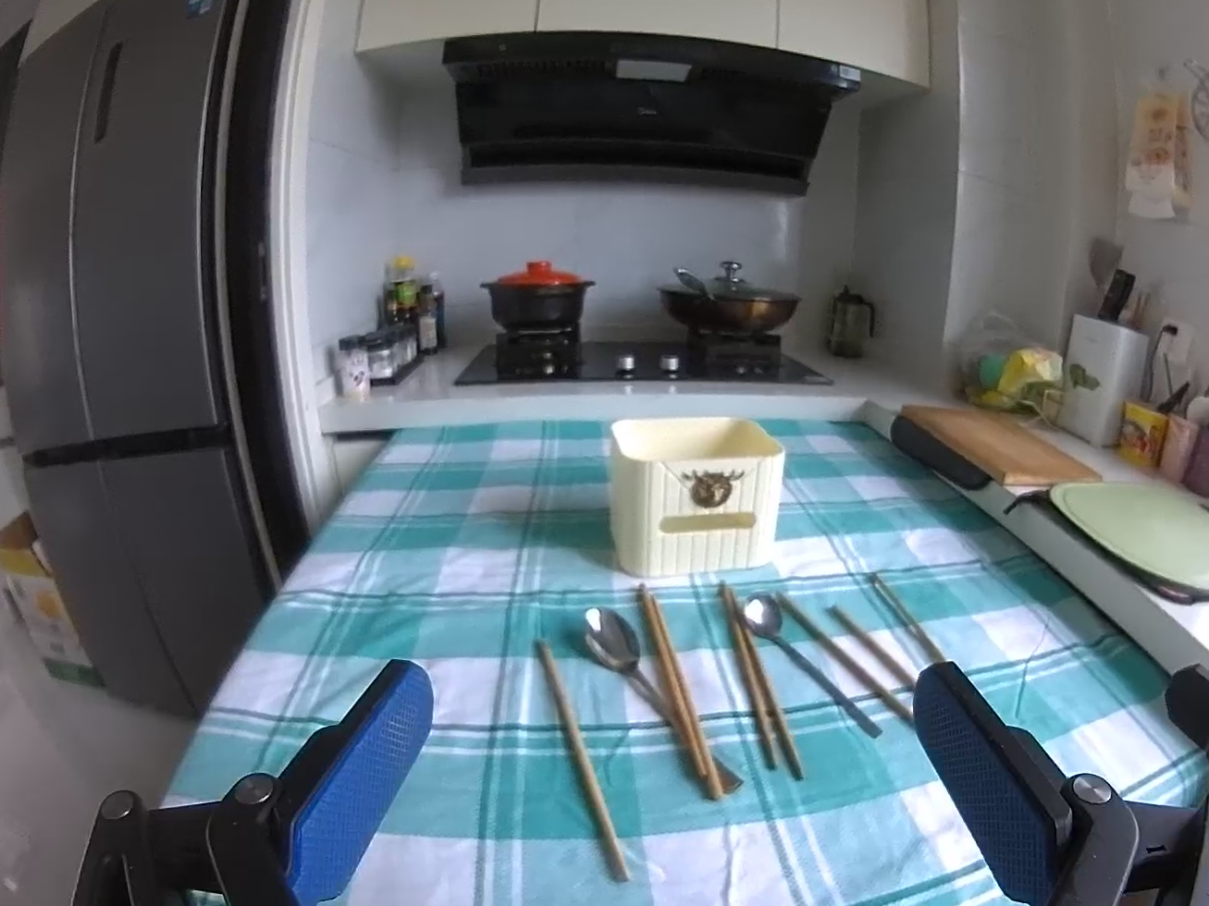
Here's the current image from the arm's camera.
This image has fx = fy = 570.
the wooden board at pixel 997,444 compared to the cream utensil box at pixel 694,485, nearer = the cream utensil box
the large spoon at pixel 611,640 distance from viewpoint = 45cm
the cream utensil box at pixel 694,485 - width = 17cm
